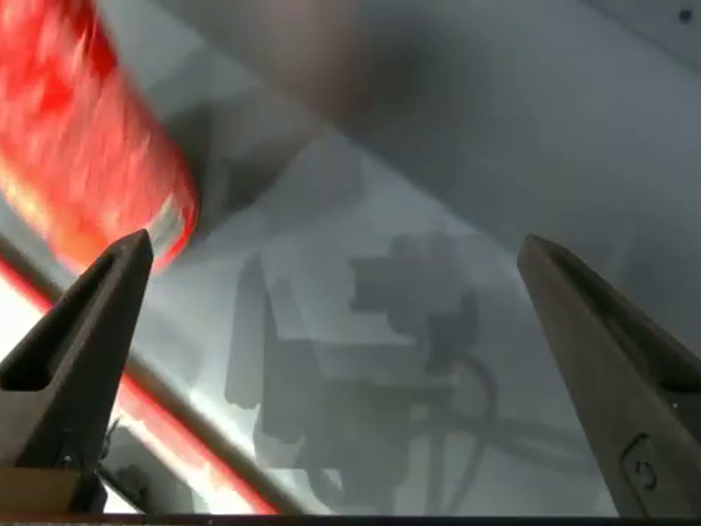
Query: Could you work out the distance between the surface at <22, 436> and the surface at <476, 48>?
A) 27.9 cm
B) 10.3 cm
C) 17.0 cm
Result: A) 27.9 cm
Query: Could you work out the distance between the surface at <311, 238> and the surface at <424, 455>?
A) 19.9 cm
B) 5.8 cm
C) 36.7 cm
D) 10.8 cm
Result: D) 10.8 cm
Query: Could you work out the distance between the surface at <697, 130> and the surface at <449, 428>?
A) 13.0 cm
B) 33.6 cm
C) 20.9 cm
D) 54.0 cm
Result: C) 20.9 cm
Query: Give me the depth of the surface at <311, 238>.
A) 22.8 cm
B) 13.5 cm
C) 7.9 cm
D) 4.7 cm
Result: A) 22.8 cm
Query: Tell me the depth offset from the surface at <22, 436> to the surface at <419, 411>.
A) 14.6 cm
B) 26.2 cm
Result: A) 14.6 cm
